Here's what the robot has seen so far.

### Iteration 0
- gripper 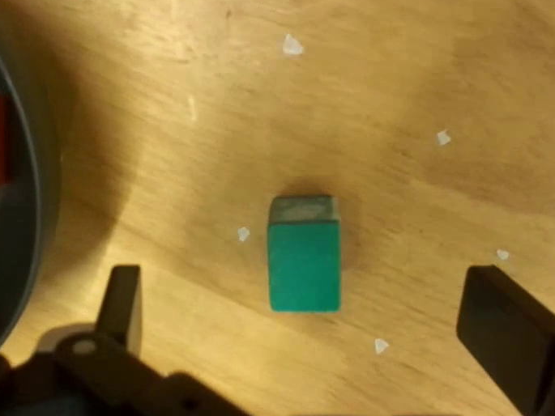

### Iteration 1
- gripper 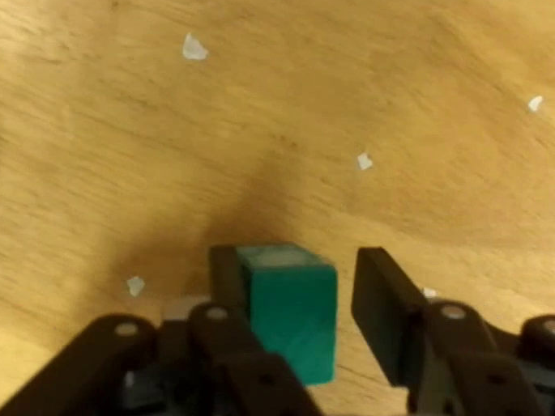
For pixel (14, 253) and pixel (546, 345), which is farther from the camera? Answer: Pixel (14, 253) is more distant.
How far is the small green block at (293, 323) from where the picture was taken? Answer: Somewhere near 15.1cm.
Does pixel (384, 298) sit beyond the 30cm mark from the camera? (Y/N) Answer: N.
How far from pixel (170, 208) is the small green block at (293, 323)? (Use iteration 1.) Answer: About 5.3cm, straight-line.
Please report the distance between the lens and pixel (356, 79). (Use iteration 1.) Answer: Roughly 18.8cm.
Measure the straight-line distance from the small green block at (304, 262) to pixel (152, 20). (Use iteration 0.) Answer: Estimated: 10.3cm.
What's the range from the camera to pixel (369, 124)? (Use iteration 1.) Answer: 19.1cm or so.
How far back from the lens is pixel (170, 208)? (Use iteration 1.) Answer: 17.7cm or so.
